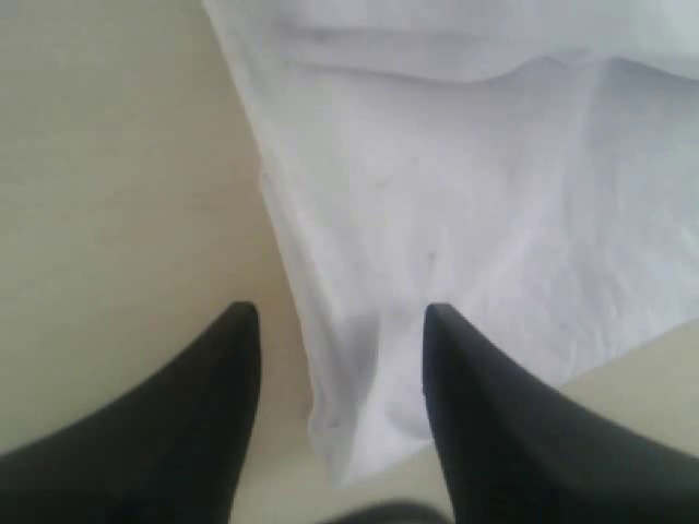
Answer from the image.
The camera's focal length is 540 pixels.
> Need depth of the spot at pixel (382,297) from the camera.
0.161m
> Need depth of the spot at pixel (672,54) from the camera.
0.191m
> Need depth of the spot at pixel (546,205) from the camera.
0.180m
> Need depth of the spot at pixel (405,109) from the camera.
0.164m
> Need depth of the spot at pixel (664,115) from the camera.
0.193m
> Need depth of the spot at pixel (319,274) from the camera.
0.156m
